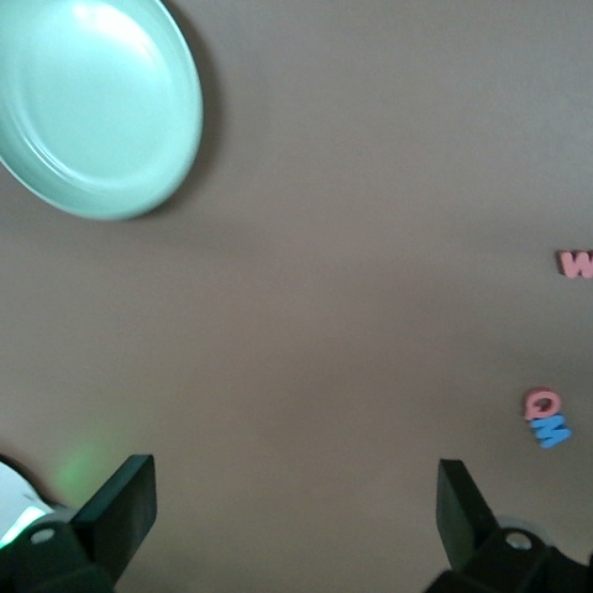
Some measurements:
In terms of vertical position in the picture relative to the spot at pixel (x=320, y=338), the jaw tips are further down.
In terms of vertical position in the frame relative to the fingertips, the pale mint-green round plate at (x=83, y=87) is further up.
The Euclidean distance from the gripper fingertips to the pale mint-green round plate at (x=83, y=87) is 0.395 m.
